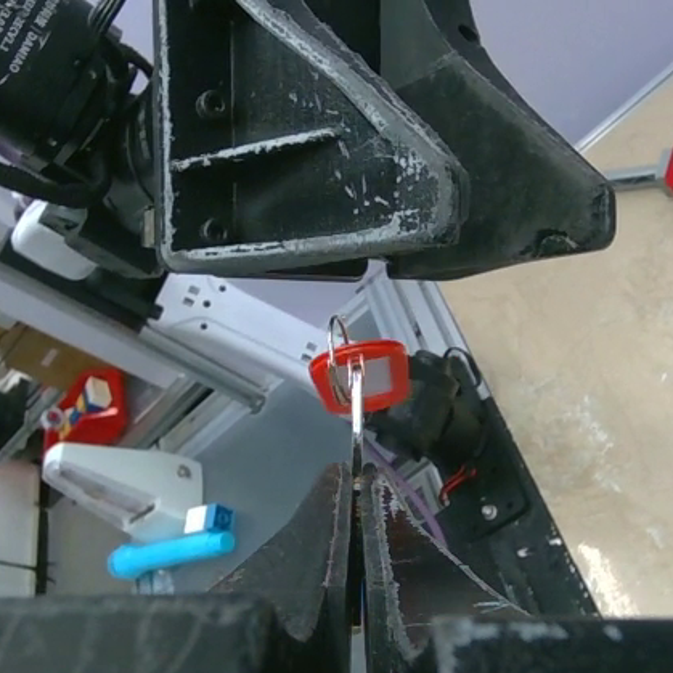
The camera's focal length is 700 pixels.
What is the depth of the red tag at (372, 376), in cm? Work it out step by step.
True size ≈ 7.8 cm
Endpoints: (313, 380), (407, 374)
Size in the image = sqrt((407 - 313)^2 + (380 - 374)^2) = 94 px
Depth = focal length * true size / size in the image = 700 * 7.8 / 94 = 58.1 cm
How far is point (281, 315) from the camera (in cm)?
58.0
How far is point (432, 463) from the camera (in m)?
0.68
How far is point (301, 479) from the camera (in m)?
0.84
